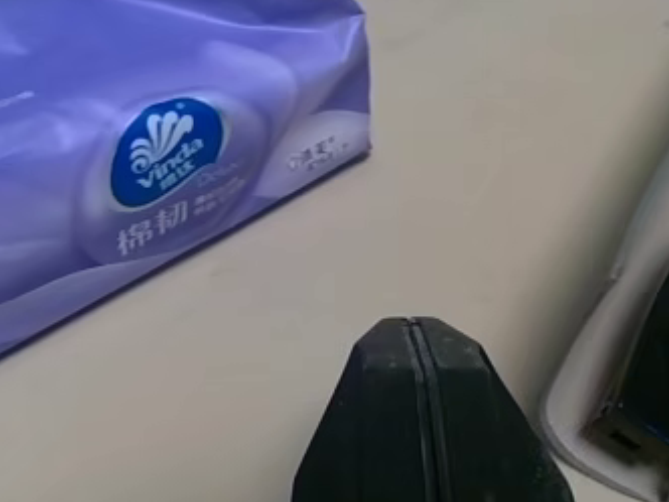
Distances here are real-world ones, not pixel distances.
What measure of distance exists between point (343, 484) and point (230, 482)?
3.39 inches

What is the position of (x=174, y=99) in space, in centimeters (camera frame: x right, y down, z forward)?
(-3.3, -3.2, 16.7)

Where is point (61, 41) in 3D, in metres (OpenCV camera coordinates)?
(-0.058, -0.044, 0.168)

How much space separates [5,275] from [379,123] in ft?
0.375

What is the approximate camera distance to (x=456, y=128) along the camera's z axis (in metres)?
0.229

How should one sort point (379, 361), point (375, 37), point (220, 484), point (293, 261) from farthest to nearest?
point (375, 37)
point (293, 261)
point (220, 484)
point (379, 361)

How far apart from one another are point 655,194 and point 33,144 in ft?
0.467

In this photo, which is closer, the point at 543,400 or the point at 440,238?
the point at 543,400

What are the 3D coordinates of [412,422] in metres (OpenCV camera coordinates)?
(0.008, 0.018, 0.083)

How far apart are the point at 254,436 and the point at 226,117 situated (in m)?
0.069

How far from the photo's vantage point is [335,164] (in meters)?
0.212

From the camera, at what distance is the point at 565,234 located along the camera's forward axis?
7.79 inches

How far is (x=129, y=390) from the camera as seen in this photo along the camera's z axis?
0.174 meters

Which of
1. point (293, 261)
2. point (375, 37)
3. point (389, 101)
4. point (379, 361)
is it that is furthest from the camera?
point (375, 37)

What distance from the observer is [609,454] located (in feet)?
0.497

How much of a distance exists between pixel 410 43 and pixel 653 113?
79 mm

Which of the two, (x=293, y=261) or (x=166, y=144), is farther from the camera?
(x=293, y=261)

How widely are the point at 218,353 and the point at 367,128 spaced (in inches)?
2.87

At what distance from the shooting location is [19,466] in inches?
6.42

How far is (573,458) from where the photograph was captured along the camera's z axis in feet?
0.502

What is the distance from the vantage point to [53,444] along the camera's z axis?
0.545 feet

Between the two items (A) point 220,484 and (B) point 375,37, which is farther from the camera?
(B) point 375,37

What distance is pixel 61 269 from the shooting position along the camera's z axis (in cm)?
17.1
